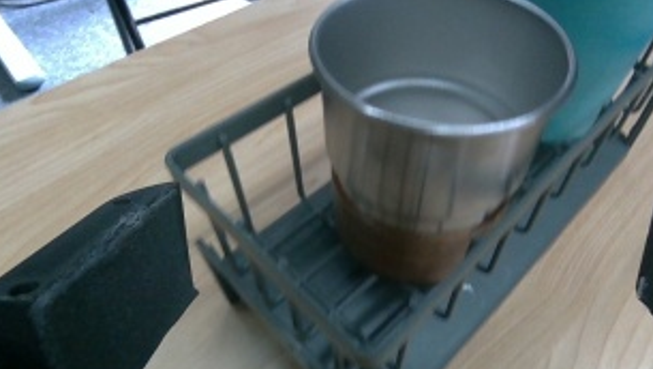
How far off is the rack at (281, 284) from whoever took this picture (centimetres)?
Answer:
About 12.2cm
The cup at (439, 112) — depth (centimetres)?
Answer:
About 17.0cm
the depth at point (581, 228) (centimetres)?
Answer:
About 24.2cm
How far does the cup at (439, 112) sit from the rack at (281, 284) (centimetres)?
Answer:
About 8.9cm
